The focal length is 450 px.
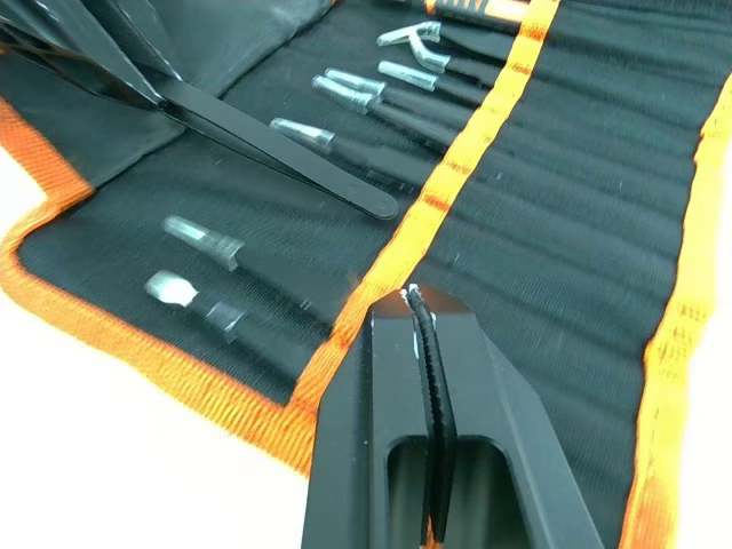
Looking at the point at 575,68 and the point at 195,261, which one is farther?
the point at 575,68

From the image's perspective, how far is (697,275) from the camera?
0.377ft

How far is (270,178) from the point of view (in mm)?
137

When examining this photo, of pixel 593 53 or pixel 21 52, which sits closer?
pixel 21 52

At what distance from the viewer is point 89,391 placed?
0.337 ft

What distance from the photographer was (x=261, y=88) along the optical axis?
0.529ft

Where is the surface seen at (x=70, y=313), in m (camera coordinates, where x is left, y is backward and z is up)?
(0.074, -0.110, -0.010)

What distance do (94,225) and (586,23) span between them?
18.3 cm

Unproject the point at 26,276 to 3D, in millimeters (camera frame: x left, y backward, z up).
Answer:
(87, -113, -1)

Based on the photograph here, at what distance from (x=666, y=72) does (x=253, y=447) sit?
0.177 meters

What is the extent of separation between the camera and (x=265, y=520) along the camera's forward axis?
0.090 m

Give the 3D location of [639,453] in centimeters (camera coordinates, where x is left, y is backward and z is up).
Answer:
(-5.8, -9.3, -3.8)

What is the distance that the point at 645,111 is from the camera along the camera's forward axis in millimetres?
146

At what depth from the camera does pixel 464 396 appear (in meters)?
0.062

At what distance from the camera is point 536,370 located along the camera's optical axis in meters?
0.103

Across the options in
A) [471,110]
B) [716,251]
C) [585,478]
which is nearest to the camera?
[585,478]

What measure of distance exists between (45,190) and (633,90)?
188 mm

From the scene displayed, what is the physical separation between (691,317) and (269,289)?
0.352ft

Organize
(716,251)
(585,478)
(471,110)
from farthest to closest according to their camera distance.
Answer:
(471,110) > (716,251) > (585,478)

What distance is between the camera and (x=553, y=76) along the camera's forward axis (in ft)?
0.516

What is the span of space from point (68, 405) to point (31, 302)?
0.030 metres

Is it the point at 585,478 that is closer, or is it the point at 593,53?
the point at 585,478

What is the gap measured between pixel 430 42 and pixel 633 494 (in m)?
0.166
